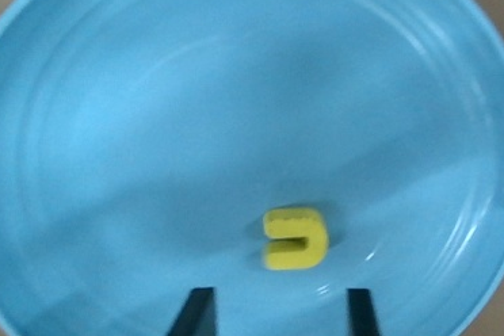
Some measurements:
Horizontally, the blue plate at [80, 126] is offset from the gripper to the left.
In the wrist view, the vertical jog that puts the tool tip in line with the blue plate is 6 cm up.
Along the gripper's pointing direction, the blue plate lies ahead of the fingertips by 2 cm.
